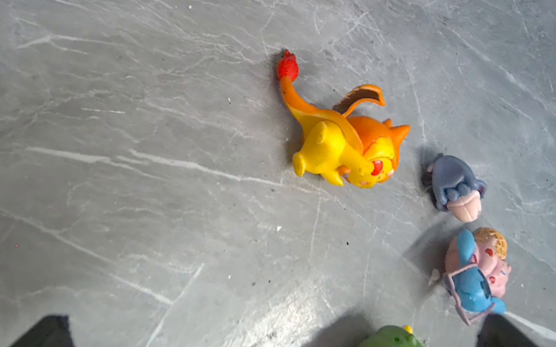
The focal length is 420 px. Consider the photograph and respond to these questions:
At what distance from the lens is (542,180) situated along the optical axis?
0.401 meters

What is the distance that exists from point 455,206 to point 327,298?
0.379ft

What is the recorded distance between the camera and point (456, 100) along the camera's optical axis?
13.58 inches

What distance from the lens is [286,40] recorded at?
10.01 inches

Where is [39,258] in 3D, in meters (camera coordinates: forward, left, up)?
(0.173, 0.094, -0.030)

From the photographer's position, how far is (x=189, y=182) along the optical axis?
0.687 feet

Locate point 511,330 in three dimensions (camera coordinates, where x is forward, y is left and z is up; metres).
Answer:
(0.093, -0.048, -0.030)

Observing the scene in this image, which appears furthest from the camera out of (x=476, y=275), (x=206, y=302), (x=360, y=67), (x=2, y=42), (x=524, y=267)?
(x=524, y=267)

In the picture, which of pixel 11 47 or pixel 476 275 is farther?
pixel 476 275

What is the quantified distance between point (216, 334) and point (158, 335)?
0.028 m

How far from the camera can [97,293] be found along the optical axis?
183mm

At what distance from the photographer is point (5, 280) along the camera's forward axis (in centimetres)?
16.6

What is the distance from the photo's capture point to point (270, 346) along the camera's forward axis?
0.736 feet

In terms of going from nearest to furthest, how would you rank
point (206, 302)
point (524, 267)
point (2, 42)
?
1. point (2, 42)
2. point (206, 302)
3. point (524, 267)

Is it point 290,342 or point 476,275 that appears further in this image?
point 476,275

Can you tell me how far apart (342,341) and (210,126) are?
133 mm

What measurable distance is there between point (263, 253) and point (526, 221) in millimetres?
265

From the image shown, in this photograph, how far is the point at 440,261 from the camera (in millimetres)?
303

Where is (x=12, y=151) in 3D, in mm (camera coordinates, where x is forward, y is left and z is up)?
(170, 107, 9)

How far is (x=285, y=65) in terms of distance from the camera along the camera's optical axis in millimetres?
240

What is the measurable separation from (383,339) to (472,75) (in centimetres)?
23.8

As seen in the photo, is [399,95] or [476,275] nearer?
[476,275]

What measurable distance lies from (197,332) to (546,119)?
39.9 centimetres
